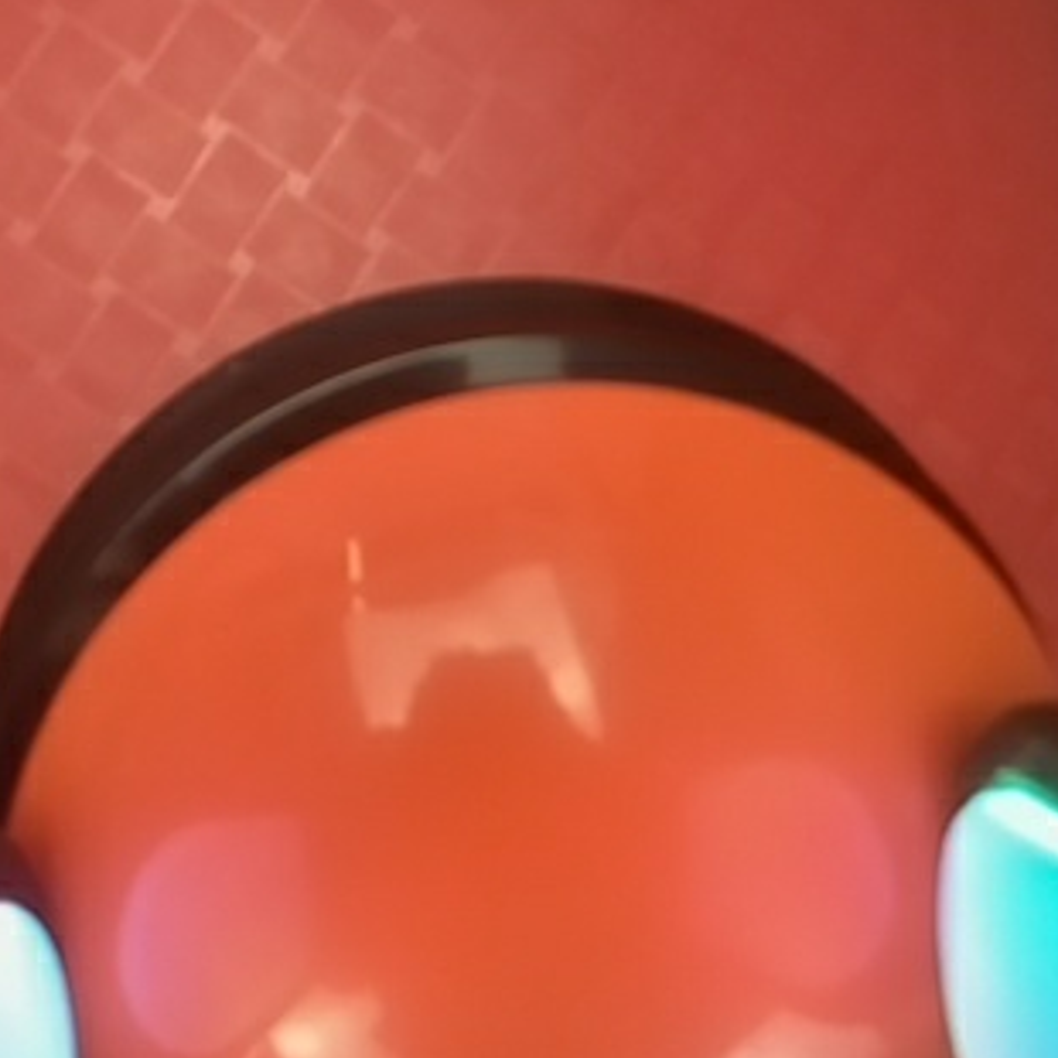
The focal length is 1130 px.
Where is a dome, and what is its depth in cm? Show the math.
Location: (489, 715)
Opposite edges: (15, 836), (933, 836)
Apparent span = 933 - 15 = 918 px
Actual span ≈ 5.5 cm
Depth = focal length * actual span / apparent span = 1130 * 5.5 / 918 = 6.8 cm
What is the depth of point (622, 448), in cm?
6.6
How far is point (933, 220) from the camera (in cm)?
10.0
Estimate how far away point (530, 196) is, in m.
0.10
